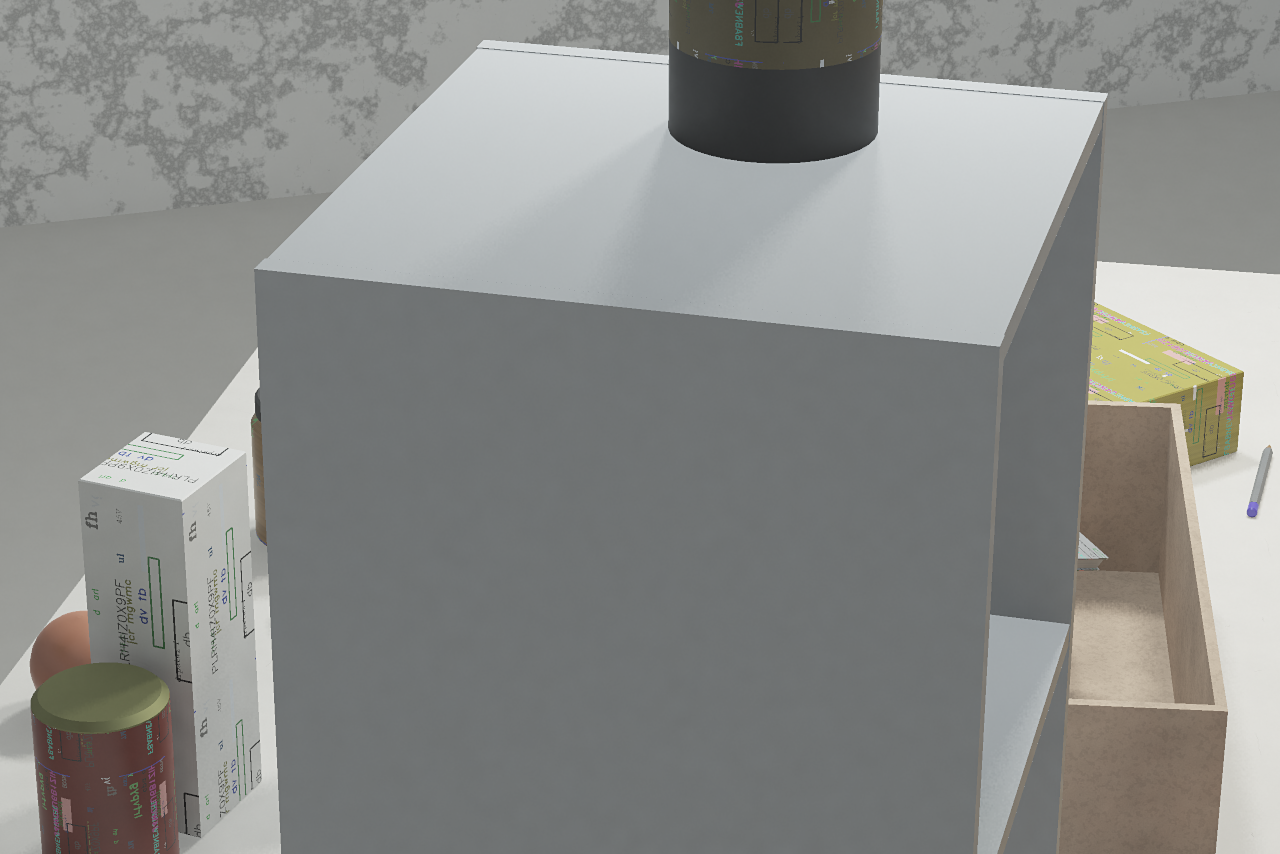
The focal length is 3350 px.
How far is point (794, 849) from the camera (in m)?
1.296
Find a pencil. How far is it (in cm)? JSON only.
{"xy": [1259, 482], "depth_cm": 228.3}
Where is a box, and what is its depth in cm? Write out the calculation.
Location: (180, 605)
Edge pixels: (160, 435), (179, 832)
Apparent size = √((179 − 160)² + (832 − 435)²) = 397 px
Real size ≈ 22.3 cm
Distance = focal length × real size / apparent size = 3350 × 22.3 / 397 = 188.2 cm
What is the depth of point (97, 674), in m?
1.812
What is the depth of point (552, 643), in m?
1.287
